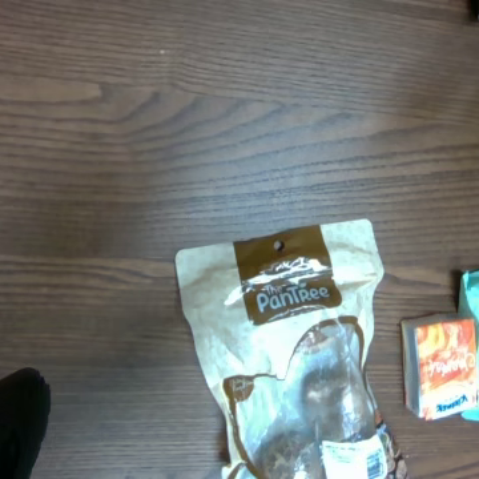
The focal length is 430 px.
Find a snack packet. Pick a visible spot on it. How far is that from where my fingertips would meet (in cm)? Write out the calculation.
Where the fingertips would meet: pixel (265, 393), depth ≈ 9.5 cm
Snack packet: pixel (278, 288), depth ≈ 31.0 cm
Ahead = object depth - fingertip depth = 31.0 - 9.5 = 21.5 cm
Right of the fingertips ≈ 0.7 cm
Down from the fingertips ≈ 0.0 cm
Distance = sqrt(ahead^2 + right^2 + down^2) = sqrt(21.5^2 + 0.7^2 + 0.0^2) = 21.5 cm
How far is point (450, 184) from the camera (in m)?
0.358
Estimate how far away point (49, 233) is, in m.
0.299
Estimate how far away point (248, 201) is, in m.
0.325
